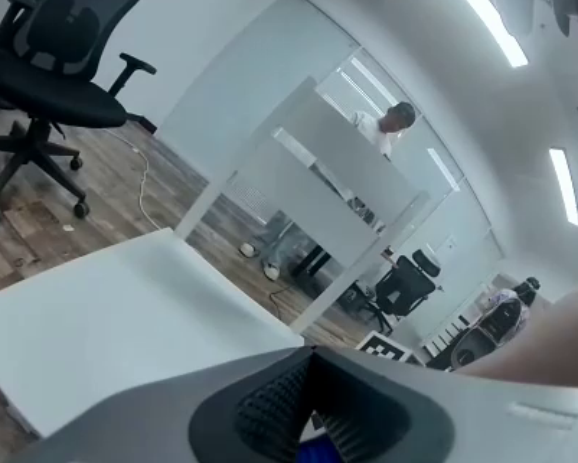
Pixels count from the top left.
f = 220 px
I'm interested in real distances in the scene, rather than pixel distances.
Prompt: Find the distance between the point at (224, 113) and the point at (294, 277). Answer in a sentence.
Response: The vector from the point at (224, 113) to the point at (294, 277) has a length of 1.9 m.

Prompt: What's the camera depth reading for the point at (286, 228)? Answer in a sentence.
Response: The distance between the lens and the point at (286, 228) is 1.7 m.

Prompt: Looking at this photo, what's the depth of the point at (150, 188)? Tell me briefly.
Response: The point at (150, 188) is at a depth of 1.4 m.

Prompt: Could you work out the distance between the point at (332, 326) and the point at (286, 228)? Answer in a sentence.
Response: In the real scene, the point at (332, 326) and the point at (286, 228) are separated by 0.9 m, point to point.

